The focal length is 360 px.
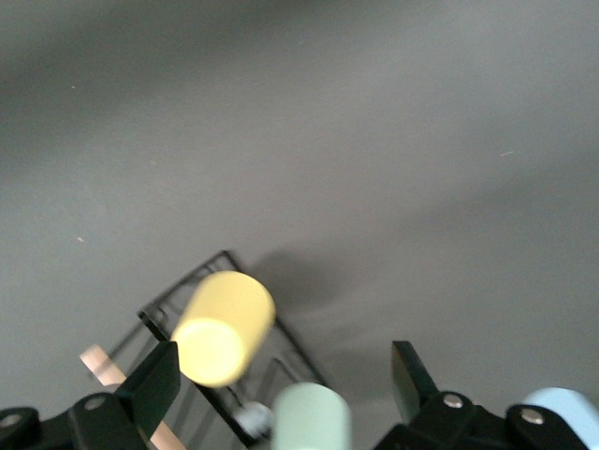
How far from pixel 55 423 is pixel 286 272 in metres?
0.316

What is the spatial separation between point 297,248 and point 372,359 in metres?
0.164

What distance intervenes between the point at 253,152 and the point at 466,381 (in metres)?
0.371

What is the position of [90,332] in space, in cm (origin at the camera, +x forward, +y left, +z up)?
(43.3, 25.5, -12.7)

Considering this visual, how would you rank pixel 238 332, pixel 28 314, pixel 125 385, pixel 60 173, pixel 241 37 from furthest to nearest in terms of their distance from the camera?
pixel 28 314 > pixel 60 173 > pixel 241 37 > pixel 238 332 > pixel 125 385

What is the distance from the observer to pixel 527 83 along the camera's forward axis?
37.4 cm

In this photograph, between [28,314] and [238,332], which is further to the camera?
[28,314]

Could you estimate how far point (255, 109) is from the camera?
38.4 centimetres

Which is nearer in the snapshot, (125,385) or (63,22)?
(125,385)

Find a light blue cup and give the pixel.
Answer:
[562,412]

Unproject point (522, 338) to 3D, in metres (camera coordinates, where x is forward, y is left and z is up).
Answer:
(0.426, -0.262, -0.133)

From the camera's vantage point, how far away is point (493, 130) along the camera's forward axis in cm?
38.3

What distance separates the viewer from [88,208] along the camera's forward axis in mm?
406

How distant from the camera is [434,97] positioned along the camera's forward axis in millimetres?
378

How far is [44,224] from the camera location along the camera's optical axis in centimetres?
41.0

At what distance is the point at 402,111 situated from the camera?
0.381 m

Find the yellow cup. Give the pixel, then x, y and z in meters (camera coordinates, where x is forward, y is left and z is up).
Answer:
(224,328), at (0.261, 0.056, -0.074)

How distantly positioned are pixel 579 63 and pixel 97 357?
1.695ft

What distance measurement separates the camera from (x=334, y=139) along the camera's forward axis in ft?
1.272
